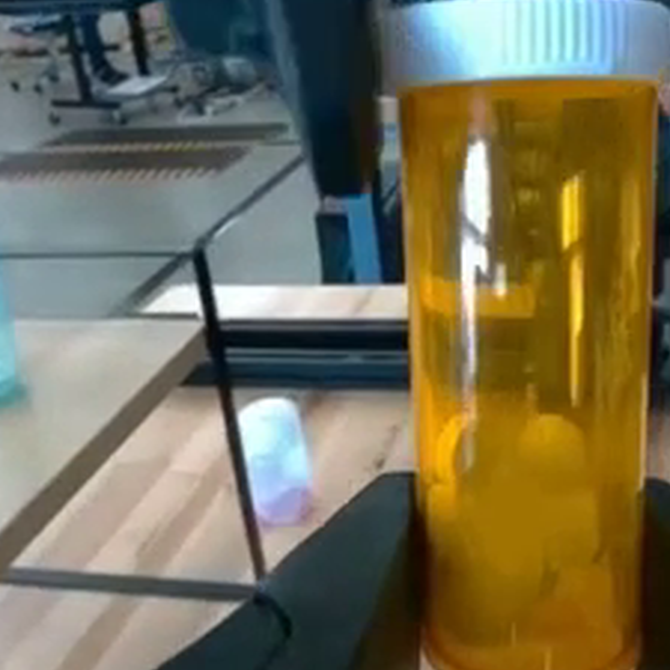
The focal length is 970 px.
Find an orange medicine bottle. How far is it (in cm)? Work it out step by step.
Position in the image: (528, 379)
Edges: (413, 353), (651, 336)
Apparent size = √((651 − 413)² + (353 − 336)²) = 239 px
Real size ≈ 2.3 cm
Distance from the camera = focal length × real size / apparent size = 970 × 2.3 / 239 = 9.3 cm
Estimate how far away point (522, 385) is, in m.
0.089
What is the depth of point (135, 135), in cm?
472.8
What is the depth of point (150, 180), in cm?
403.6
